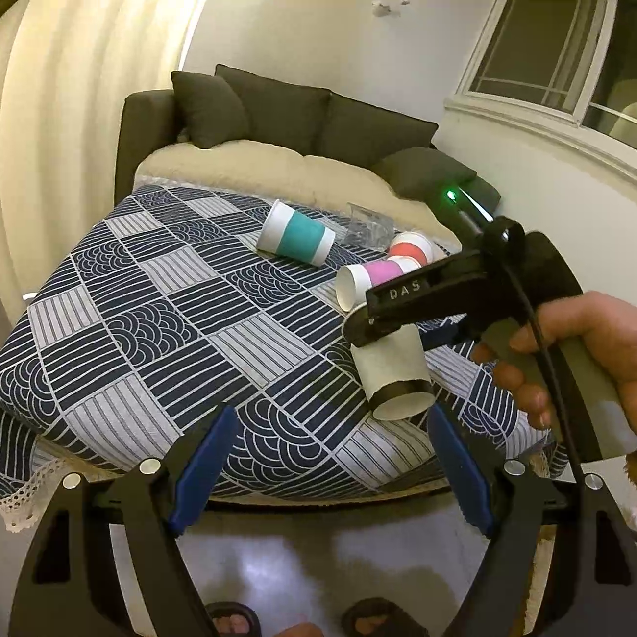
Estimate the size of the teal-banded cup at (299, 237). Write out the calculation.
Physical size ≈ 9.2 cm
Edge pixels: (264, 223), (330, 250)
Apparent size = √((330 − 264)² + (250 − 223)²) = 71 px
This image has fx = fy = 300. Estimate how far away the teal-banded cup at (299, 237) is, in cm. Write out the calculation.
Depth = focal length × physical size ÷ apparent size = 300 × 9.2 ÷ 71 = 38.9 cm
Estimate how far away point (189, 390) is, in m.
0.215
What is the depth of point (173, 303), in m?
0.278
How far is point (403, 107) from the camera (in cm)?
124.5
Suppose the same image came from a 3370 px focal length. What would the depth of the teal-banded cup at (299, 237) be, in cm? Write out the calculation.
Depth = focal length × physical size ÷ apparent size = 3370 × 9.2 ÷ 71 = 436.7 cm
